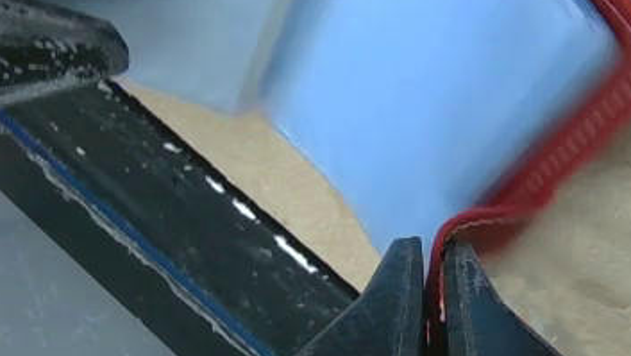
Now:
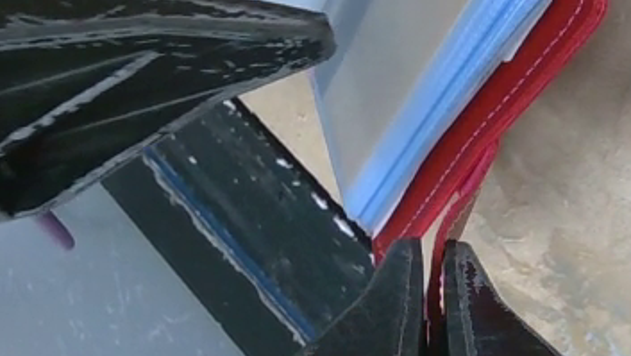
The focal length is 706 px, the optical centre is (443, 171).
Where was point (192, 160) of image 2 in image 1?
[80, 151]
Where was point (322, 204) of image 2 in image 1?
[218, 188]
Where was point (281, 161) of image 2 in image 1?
[169, 146]
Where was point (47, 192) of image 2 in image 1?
moved
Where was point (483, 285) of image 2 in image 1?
on the gripper
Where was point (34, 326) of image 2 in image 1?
out of view
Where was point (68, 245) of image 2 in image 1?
out of view
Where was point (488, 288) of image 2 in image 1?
on the gripper
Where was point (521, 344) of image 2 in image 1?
on the gripper
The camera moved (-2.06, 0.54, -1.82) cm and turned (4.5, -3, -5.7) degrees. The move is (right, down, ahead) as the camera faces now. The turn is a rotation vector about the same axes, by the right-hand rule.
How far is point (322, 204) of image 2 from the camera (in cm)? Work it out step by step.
In image 1: (218, 188)
Lens distortion: small
Without the rotation = (218, 188) rotated by (-4.5, 3, 5.7) degrees = (254, 223)
Shift in x = 254 - 322 = -68 px
Pixels from centre = 254 - 443 = -189 px
Depth = (focal length * move right - pixels from centre * move ahead) / shift = (706 * (-2.06) - (-189) * (-1.82)) / (-68) = (-1454.36 - 343.98) / (-68) = -1798.34 / (-68) = 26.4 cm
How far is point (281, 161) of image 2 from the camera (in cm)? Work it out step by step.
In image 1: (169, 146)
Lens distortion: small
Without the rotation = (169, 146) rotated by (-4.5, 3, 5.7) degrees = (212, 177)
Shift in x = 212 - 281 = -69 px
Pixels from centre = 212 - 443 = -231 px
Depth = (focal length * move right - pixels from centre * move ahead) / shift = (706 * (-2.06) - (-231) * (-1.82)) / (-69) = (-1454.36 - 420.42) / (-69) = -1874.78 / (-69) = 27.2 cm
